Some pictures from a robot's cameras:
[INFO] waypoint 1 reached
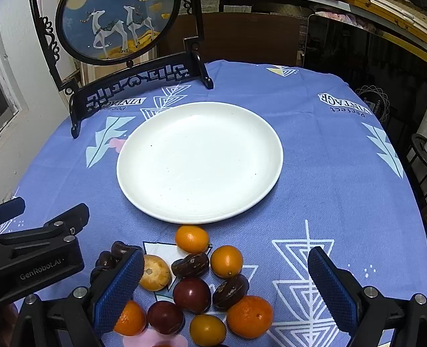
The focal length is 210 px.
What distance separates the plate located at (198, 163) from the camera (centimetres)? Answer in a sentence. By my estimate, the plate located at (198, 163) is 32.1cm from the camera.
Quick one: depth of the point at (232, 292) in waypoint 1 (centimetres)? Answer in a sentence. The point at (232, 292) in waypoint 1 is at a depth of 16.9cm.
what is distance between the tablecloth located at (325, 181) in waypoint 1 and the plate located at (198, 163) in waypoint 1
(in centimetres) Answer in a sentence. The direct distance between the tablecloth located at (325, 181) in waypoint 1 and the plate located at (198, 163) in waypoint 1 works out to 20.1cm.
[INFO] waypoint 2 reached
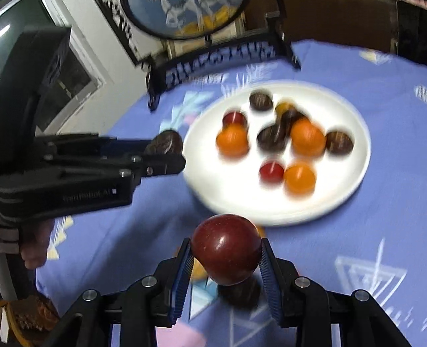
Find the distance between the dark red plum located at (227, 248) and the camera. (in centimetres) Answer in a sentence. The distance between the camera and the dark red plum located at (227, 248) comes out to 9.6cm.
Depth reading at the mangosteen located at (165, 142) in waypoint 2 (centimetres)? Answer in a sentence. The mangosteen located at (165, 142) in waypoint 2 sits 16.9cm from the camera.
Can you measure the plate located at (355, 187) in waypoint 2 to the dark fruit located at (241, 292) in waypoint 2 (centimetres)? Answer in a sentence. A straight line from the plate located at (355, 187) in waypoint 2 to the dark fruit located at (241, 292) in waypoint 2 would be 15.1cm long.
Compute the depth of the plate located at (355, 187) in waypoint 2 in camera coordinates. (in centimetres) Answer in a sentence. From the lens, the plate located at (355, 187) in waypoint 2 is about 16.8cm away.
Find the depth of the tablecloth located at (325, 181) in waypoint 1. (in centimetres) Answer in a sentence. The tablecloth located at (325, 181) in waypoint 1 is at a depth of 28.5cm.
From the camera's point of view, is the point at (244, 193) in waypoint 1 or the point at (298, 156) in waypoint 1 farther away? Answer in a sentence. Comparing the point at (244, 193) in waypoint 1 and the point at (298, 156) in waypoint 1, the more distant object is the point at (298, 156) in waypoint 1.
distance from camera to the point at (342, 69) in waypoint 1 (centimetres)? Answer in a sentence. The picture puts the point at (342, 69) in waypoint 1 at a depth of 172.8cm.
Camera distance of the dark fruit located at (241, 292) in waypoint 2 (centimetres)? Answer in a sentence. Relative to the camera, the dark fruit located at (241, 292) in waypoint 2 sits at a depth of 16.5cm.
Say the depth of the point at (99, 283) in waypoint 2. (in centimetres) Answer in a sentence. The point at (99, 283) in waypoint 2 has a depth from the camera of 23.9cm.
